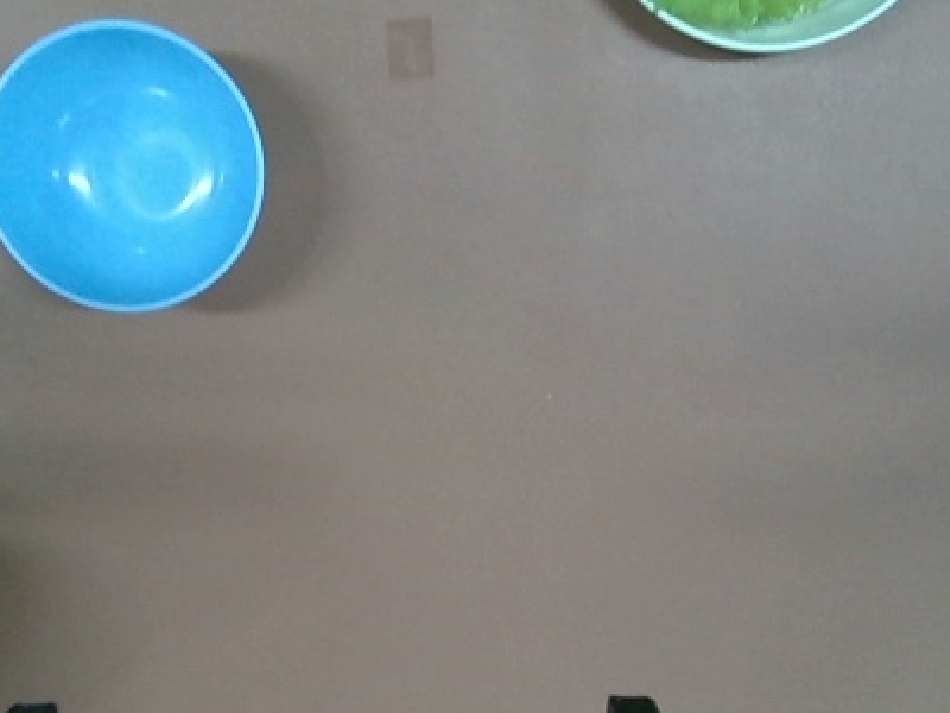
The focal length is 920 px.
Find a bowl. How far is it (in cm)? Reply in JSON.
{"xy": [117, 134], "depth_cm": 46.9}
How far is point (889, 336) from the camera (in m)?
0.515
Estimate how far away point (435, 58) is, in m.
0.478
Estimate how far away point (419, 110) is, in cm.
48.4
